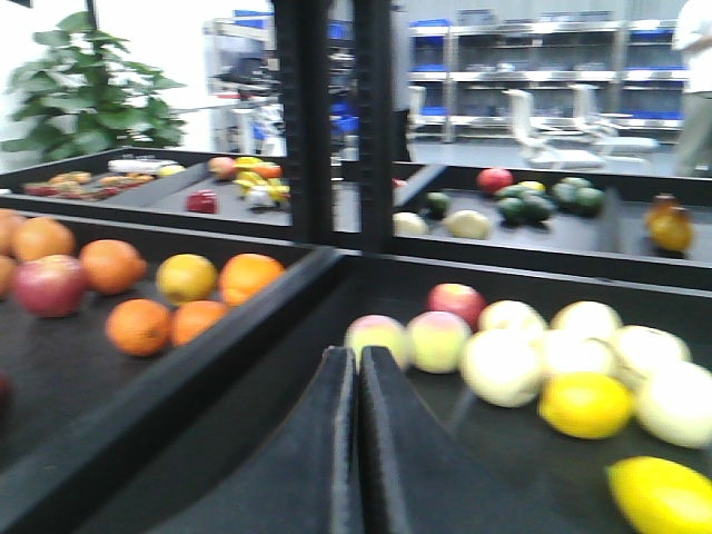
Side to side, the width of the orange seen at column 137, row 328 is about 0.08 m.
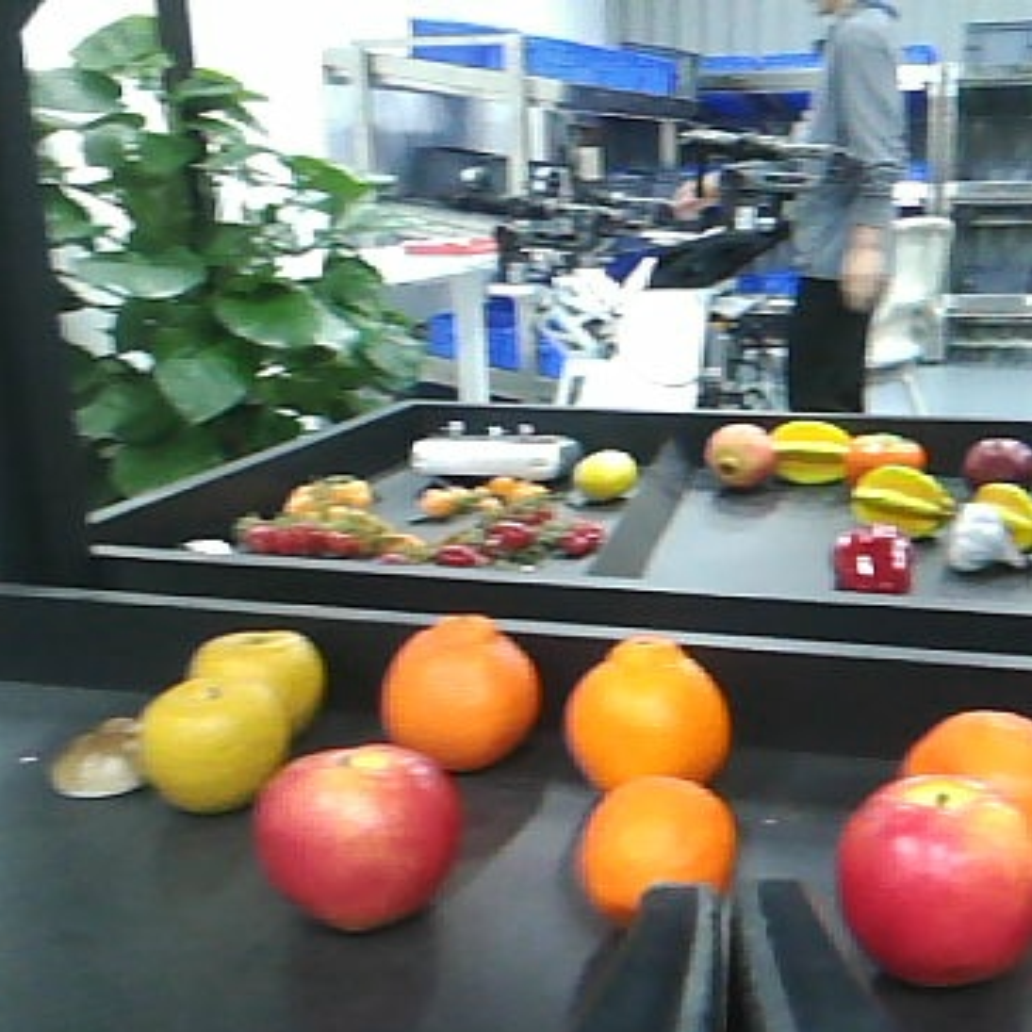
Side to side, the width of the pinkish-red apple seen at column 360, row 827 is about 0.10 m.
